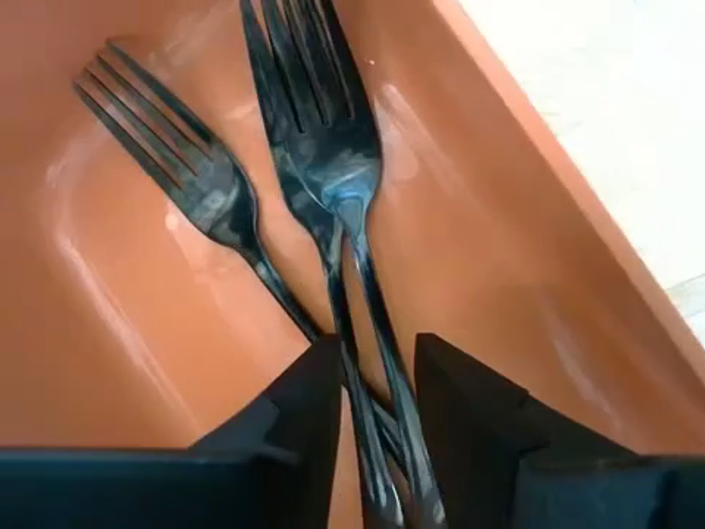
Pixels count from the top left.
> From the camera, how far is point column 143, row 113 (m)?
About 0.133 m.
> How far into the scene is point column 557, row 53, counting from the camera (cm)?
Its depth is about 12.4 cm.
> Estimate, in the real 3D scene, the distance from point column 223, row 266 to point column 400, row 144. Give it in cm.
The distance is about 6.1 cm.
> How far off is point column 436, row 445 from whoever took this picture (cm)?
I'd say 8.9 cm.
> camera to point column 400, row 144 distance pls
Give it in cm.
It's roughly 12.5 cm from the lens.
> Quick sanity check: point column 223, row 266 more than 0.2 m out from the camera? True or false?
false
